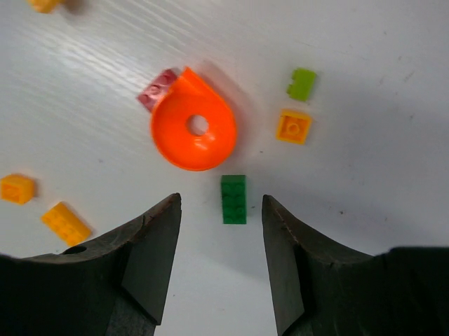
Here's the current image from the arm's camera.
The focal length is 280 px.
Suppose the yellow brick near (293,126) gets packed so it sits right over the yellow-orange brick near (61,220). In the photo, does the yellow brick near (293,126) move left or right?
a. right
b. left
b

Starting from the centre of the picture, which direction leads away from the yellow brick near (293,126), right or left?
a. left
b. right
a

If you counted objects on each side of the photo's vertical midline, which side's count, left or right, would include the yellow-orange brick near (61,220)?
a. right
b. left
b

